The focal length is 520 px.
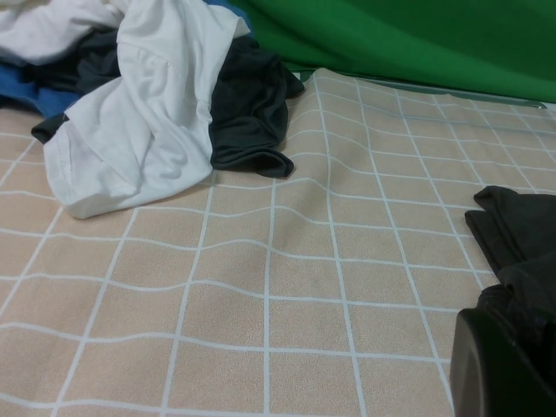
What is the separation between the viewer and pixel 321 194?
1.430ft

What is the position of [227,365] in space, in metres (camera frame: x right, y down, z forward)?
(-0.028, 0.087, 0.289)

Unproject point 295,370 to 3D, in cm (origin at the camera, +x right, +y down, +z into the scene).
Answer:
(1.0, 9.0, 28.9)

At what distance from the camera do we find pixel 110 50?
48.5cm

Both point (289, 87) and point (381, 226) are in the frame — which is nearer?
point (381, 226)

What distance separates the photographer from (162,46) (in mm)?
465

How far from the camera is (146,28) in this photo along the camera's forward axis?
18.24 inches

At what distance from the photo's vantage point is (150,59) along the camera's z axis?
1.513 ft

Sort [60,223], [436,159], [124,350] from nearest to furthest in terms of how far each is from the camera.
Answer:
[124,350], [60,223], [436,159]

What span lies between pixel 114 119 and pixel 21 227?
11.5 centimetres

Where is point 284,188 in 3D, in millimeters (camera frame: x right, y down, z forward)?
(6, -17, 436)

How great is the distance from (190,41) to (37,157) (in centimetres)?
16.7

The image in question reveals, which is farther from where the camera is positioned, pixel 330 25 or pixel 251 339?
pixel 330 25

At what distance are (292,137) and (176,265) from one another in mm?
203

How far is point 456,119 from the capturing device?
0.592m

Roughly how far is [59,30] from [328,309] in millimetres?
346

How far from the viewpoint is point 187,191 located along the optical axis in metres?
0.420

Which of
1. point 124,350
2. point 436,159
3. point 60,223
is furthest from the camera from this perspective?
point 436,159

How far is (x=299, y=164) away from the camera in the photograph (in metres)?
0.462

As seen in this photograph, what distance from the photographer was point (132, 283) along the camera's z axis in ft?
1.104

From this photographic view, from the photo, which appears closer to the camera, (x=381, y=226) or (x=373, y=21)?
(x=381, y=226)

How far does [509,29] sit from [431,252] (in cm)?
37.1

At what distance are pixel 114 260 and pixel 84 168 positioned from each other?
87mm
